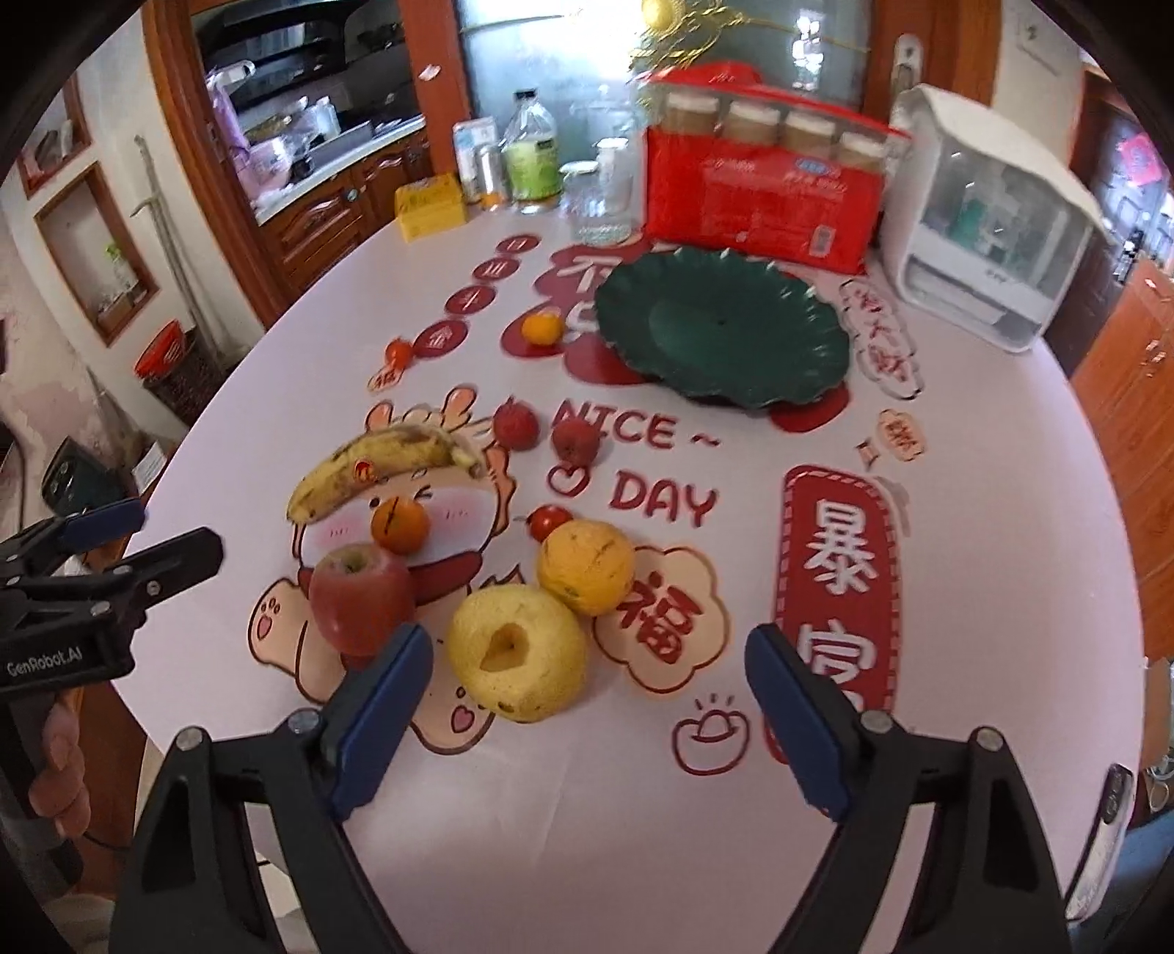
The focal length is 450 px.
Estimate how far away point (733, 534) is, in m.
0.280
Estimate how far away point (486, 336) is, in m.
0.396
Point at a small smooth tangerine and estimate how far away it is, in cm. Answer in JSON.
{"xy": [398, 523], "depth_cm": 25.7}
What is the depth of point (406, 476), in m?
0.317
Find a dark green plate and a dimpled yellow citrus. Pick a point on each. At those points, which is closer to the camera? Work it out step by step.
Dark green plate: at (723, 335), depth ≈ 37.1 cm
Dimpled yellow citrus: at (585, 566), depth ≈ 22.1 cm
Comparison: 22.1 < 37.1
Closer: dimpled yellow citrus
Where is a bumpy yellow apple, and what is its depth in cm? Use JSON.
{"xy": [518, 655], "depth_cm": 19.9}
